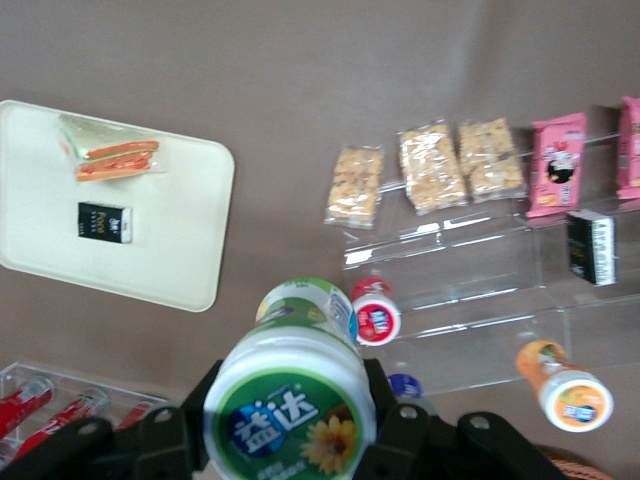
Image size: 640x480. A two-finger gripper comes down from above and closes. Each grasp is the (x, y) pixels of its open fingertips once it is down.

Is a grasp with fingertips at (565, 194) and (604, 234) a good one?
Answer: No

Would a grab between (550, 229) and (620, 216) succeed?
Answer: Yes

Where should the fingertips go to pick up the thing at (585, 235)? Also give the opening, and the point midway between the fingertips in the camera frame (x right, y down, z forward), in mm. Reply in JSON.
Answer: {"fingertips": [[555, 250], [617, 233]], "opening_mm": 67, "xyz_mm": [294, 2, 429]}

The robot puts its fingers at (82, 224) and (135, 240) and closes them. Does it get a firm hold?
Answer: Yes

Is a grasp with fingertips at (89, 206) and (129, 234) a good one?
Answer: No

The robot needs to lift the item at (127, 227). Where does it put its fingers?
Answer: [[109, 244], [110, 196]]

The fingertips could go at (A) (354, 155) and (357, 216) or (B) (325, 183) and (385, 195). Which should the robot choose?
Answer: B

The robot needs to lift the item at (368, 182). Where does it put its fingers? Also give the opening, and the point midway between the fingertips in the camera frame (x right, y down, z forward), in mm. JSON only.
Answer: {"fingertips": [[326, 181], [386, 190]], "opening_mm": 83, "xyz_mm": [43, -75, 528]}

